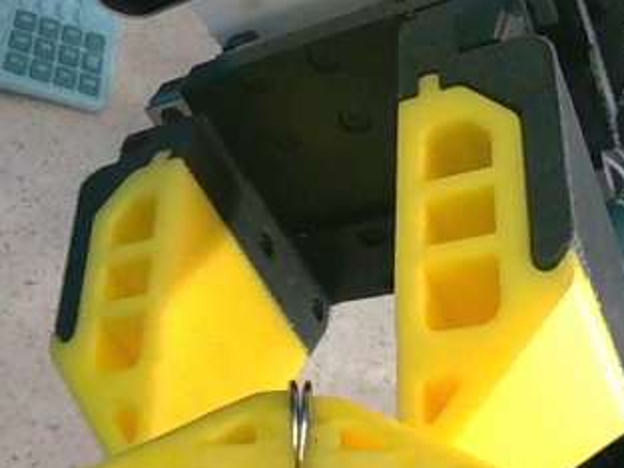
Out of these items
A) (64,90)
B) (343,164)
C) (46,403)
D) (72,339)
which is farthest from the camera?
(64,90)

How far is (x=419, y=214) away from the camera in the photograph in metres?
0.11

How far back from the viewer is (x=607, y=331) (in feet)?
0.35

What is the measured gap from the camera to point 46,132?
51.4cm

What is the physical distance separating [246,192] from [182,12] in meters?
0.50

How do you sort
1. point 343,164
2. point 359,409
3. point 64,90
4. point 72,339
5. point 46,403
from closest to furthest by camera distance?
point 359,409
point 72,339
point 343,164
point 46,403
point 64,90

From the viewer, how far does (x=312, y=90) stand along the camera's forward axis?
0.15 metres

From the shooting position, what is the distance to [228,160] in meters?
0.16

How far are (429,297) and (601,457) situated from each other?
0.46 meters

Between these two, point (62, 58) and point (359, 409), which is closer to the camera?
point (359, 409)

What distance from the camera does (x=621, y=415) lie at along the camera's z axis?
11.2 centimetres

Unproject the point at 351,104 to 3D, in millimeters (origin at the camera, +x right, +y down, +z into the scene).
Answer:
(8, -26, 154)

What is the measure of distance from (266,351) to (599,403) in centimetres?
6.9

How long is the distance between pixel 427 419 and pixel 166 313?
50mm

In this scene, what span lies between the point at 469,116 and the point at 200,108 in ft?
0.21

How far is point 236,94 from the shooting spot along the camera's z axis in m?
0.16

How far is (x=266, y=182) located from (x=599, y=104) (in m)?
0.07

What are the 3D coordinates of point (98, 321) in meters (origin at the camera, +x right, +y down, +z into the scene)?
(-0.037, 0.015, 0.136)

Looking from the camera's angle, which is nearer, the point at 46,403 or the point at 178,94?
the point at 178,94

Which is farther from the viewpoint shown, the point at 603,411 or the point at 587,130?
the point at 587,130

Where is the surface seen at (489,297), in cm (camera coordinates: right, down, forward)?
(2.4, 0.9, 10.9)

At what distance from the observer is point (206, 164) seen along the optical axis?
0.508 ft

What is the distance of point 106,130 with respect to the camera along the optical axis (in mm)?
534
